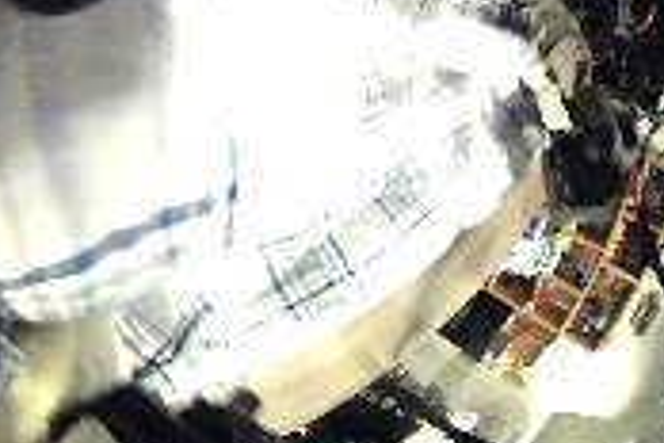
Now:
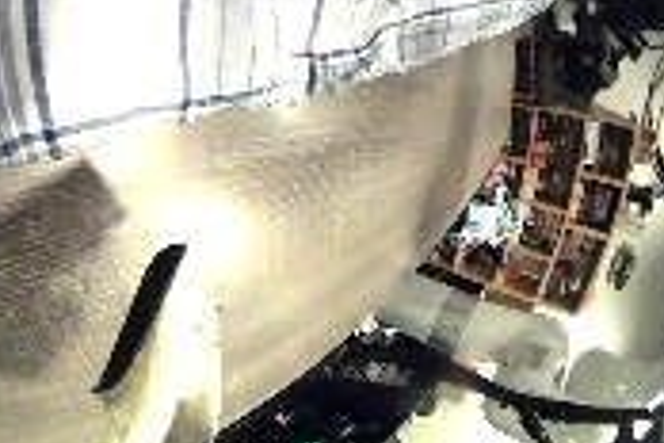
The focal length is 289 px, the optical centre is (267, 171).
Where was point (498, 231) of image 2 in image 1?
[534, 262]
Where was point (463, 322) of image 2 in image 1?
[460, 379]
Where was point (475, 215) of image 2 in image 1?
[514, 247]
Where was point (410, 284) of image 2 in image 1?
[424, 341]
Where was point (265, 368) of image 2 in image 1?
[300, 415]
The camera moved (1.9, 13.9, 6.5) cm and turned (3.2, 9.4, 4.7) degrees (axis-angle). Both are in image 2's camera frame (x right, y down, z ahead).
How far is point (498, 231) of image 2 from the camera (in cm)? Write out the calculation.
Match in image 1: (534, 262)
Lens distortion: too large to triangulate
Estimated depth ≈ 130.0 cm
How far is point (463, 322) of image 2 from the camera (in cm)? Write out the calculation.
Match in image 1: (460, 379)
Lens distortion: too large to triangulate
Estimated depth ≈ 31.4 cm
